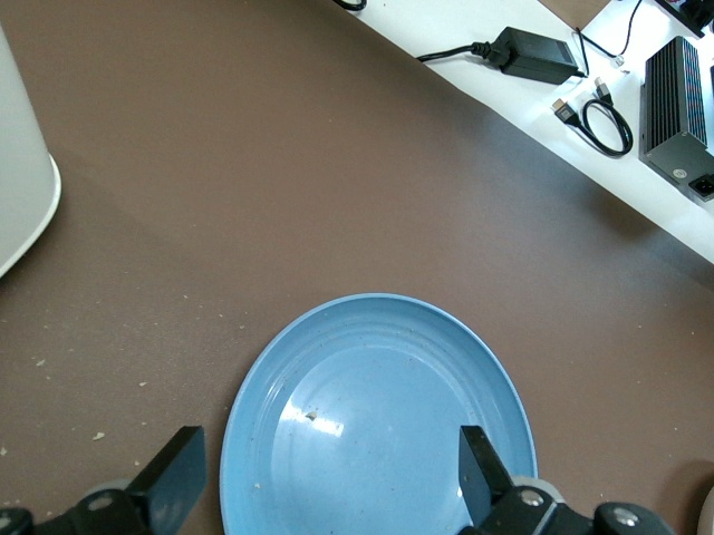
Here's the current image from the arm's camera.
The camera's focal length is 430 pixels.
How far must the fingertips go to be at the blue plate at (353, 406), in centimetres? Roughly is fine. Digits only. 10
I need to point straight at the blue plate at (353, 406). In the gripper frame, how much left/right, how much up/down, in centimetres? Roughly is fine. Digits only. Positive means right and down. 1, 3
